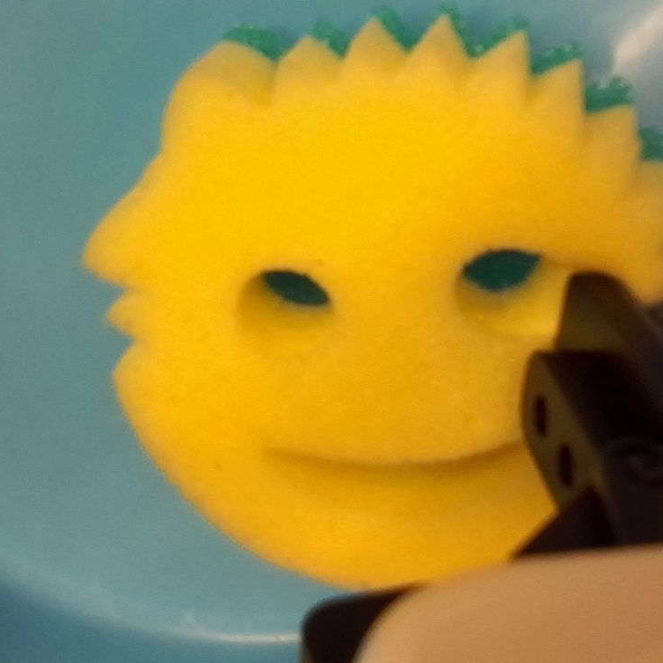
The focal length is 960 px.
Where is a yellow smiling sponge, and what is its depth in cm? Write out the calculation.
Location: (344, 242)
Edges: (223, 530), (524, 32)
Size in the image = sqrt((524 - 223)^2 + (530 - 32)^2) = 582 px
Real size ≈ 9.9 cm
Distance = focal length * real size / size in the image = 960 * 9.9 / 582 = 16.3 cm
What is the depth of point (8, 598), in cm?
24.5
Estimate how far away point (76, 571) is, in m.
0.248
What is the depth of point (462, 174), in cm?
14.2
